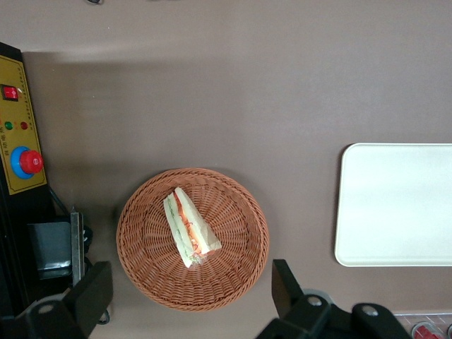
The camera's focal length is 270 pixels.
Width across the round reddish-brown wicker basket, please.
29.3 cm.

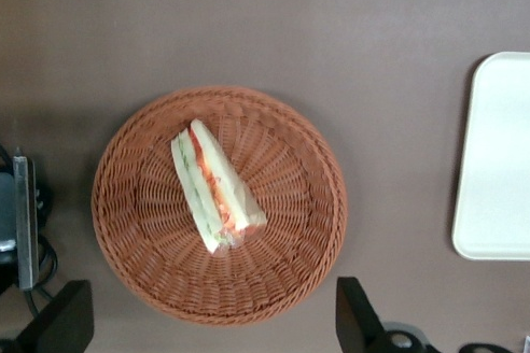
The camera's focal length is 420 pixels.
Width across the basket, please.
29.3 cm.

